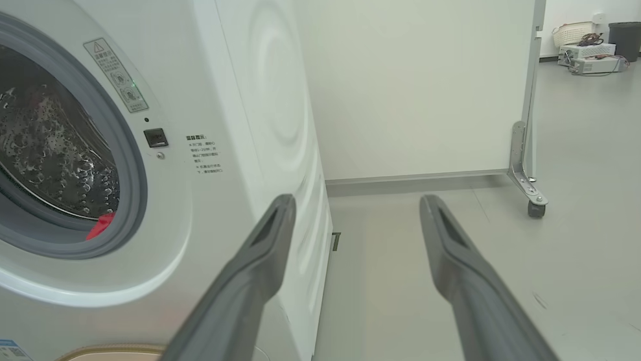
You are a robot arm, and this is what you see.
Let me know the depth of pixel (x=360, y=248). 0.884 metres
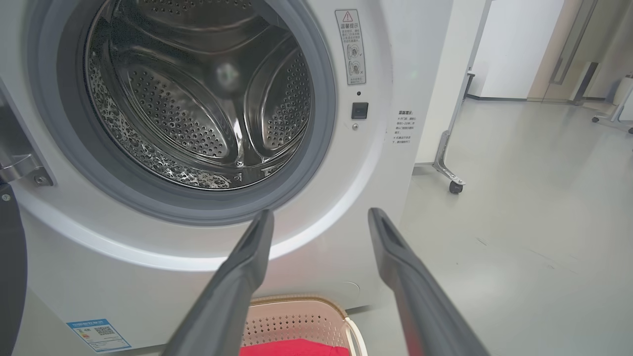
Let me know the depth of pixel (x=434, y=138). 1.102 metres
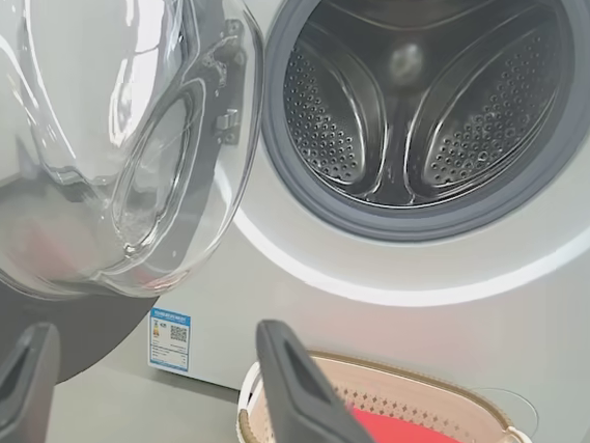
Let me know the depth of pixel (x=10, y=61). 0.231 metres
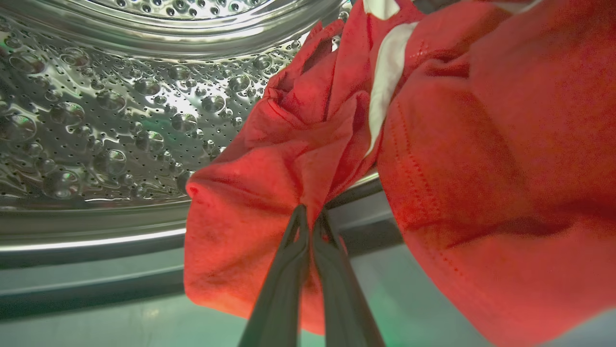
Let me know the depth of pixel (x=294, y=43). 0.277 metres
